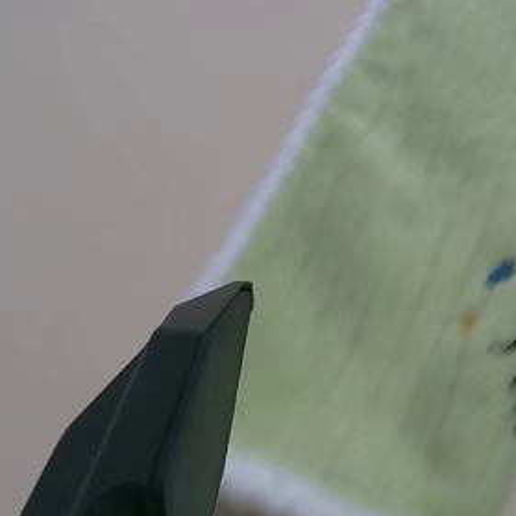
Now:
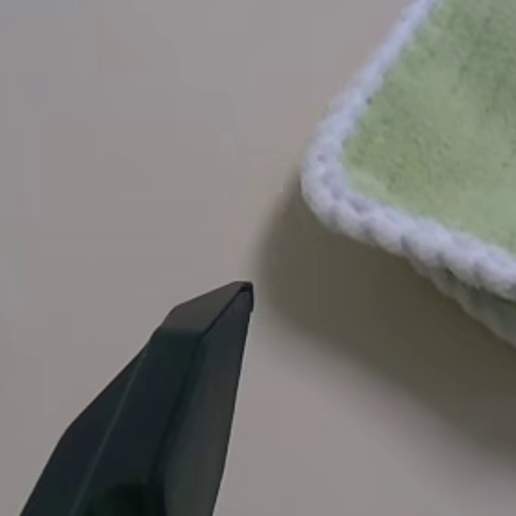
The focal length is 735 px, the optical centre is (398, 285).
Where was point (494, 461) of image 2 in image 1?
out of view
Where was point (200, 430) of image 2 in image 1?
on the gripper
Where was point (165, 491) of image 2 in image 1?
on the gripper
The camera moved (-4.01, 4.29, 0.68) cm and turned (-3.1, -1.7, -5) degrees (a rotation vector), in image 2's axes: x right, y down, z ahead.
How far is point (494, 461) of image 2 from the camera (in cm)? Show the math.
In image 1: out of view, so can't triangulate
Estimated depth ≈ 17.5 cm
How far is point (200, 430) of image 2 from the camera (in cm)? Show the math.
In image 1: it moves with the camera, so can't triangulate
Estimated depth ≈ 9.9 cm
